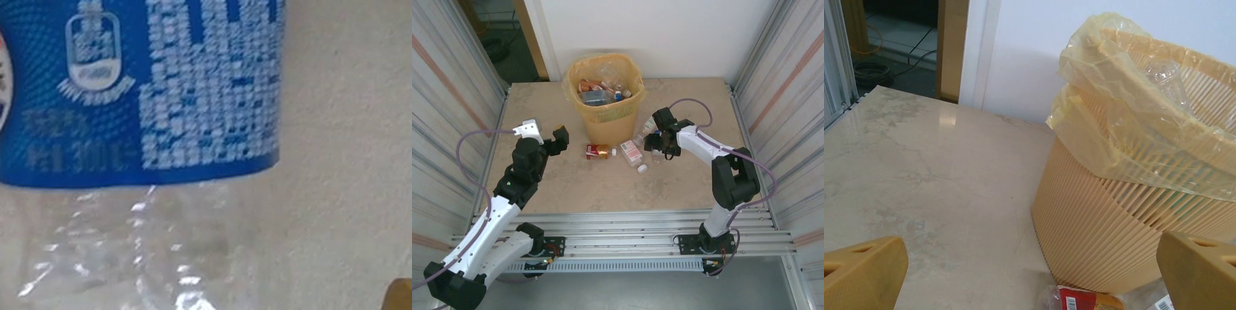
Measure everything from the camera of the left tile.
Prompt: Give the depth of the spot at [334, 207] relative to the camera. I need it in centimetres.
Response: 16.2 centimetres.

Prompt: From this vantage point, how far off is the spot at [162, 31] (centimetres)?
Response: 10.8 centimetres.

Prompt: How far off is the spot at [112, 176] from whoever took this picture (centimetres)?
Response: 10.9 centimetres.

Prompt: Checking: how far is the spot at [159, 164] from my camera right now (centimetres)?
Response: 11.0 centimetres.

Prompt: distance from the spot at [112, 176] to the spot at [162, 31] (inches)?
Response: 1.0 inches.

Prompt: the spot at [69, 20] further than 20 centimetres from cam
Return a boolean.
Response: False

